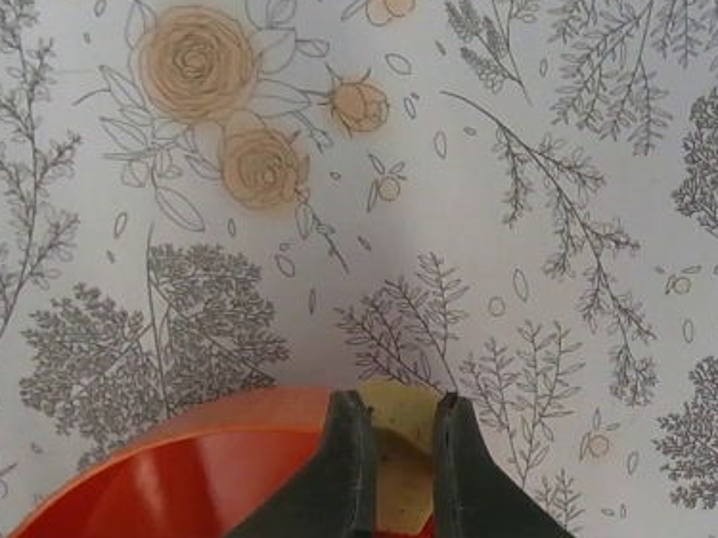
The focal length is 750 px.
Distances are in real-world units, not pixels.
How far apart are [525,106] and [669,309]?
0.09 metres

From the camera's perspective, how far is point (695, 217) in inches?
10.23

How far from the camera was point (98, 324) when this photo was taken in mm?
262

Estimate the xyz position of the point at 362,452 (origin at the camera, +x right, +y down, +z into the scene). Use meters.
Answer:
(0.001, 0.027, 0.110)

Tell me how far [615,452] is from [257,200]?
15.4cm

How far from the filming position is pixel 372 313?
261mm

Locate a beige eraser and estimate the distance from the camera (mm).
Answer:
[404,431], 142 mm

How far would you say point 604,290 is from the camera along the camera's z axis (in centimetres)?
26.0

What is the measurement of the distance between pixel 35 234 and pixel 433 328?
13.8 centimetres

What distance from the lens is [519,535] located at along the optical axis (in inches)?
3.09

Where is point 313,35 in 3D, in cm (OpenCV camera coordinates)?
(-1.5, -7.9, 26.2)

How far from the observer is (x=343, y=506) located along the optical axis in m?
0.09

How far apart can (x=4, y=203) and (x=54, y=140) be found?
0.089 feet

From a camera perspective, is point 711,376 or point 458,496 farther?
point 711,376

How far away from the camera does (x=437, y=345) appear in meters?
0.26

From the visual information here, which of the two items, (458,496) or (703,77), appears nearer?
(458,496)

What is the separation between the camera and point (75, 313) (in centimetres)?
26.2
